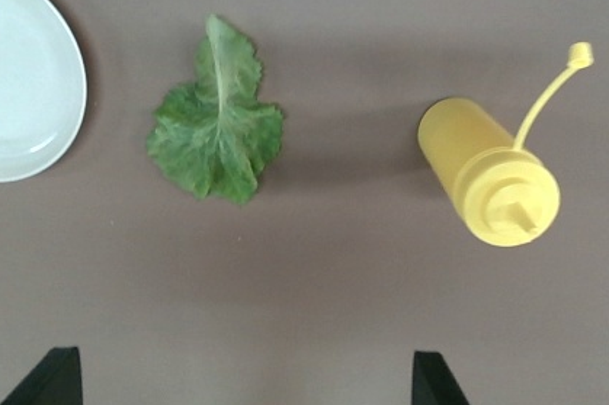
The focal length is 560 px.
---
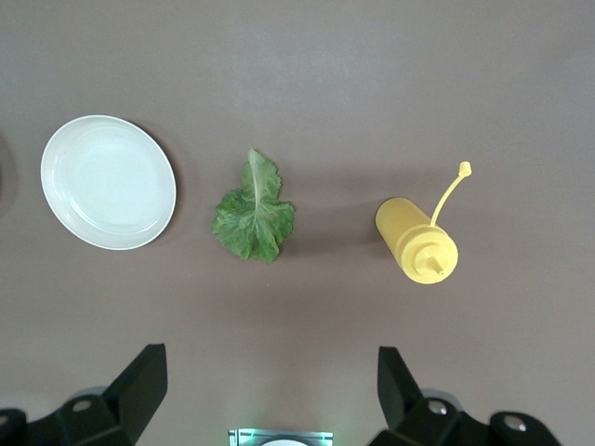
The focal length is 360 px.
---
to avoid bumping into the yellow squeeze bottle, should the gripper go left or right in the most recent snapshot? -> left
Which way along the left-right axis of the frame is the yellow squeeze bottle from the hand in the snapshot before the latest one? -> right
